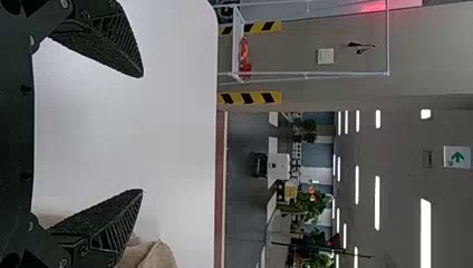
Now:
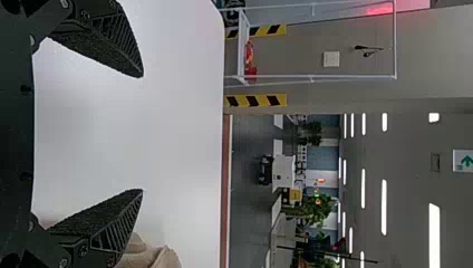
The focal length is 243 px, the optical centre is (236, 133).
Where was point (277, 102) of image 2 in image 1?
[271, 99]
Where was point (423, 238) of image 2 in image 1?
[415, 233]
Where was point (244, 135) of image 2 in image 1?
[239, 132]
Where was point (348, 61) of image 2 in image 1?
[342, 59]
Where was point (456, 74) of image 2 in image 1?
[447, 71]
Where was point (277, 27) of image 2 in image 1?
[271, 23]
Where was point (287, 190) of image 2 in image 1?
[282, 187]
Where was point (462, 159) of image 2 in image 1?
[452, 155]
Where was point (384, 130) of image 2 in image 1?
[377, 127]
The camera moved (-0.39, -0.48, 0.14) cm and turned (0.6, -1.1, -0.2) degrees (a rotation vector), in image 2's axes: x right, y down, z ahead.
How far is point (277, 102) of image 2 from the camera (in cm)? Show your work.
In image 1: (271, 99)
Lens distortion: small
Without the rotation = (271, 99) rotated by (-0.6, 1.1, 0.2) degrees = (276, 102)
Parallax in x = 276 - 277 = -1 px, too small to triangulate
Depth by eye ≈ 211.1 cm
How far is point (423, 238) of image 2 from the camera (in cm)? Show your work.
In image 1: (415, 233)
Lens distortion: small
Without the rotation = (415, 233) rotated by (-0.6, 1.1, 0.2) degrees = (423, 238)
Parallax in x = 423 - 423 = 0 px, too small to triangulate
Depth by eye ≈ 374.9 cm
